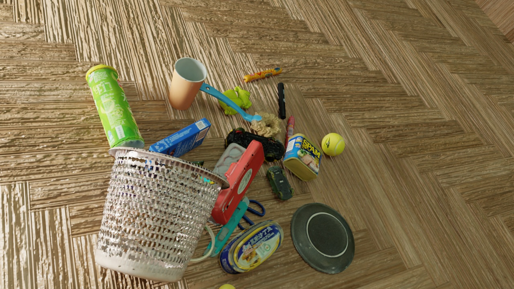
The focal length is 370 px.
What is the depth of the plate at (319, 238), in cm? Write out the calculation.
Opposite edges: (322, 203), (323, 272)
Actual size ≈ 16.7 cm
Apparent size = √((323 - 322)² + (272 - 203)²) = 69 px
Depth = focal length · actual size / apparent size = 370 · 16.7 / 69 = 89.6 cm
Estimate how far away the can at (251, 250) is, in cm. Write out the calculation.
Opposite edges: (222, 268), (280, 225)
Actual size ≈ 15.2 cm
Apparent size = √((280 - 222)² + (268 - 225)²) = 72 px
Depth = focal length · actual size / apparent size = 370 · 15.2 / 72 = 78.1 cm
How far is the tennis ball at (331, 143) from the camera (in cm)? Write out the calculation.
Opposite edges: (320, 144), (345, 144)
Actual size ≈ 6.9 cm
Apparent size = 345 - 320 = 25 px
Depth = focal length · actual size / apparent size = 370 · 6.9 / 25 = 102.1 cm
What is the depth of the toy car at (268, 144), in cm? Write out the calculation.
Opposite edges: (227, 135), (284, 154)
Actual size ≈ 15.3 cm
Apparent size = √((284 - 227)² + (154 - 135)²) = 60 px
Depth = focal length · actual size / apparent size = 370 · 15.3 / 60 = 94.3 cm
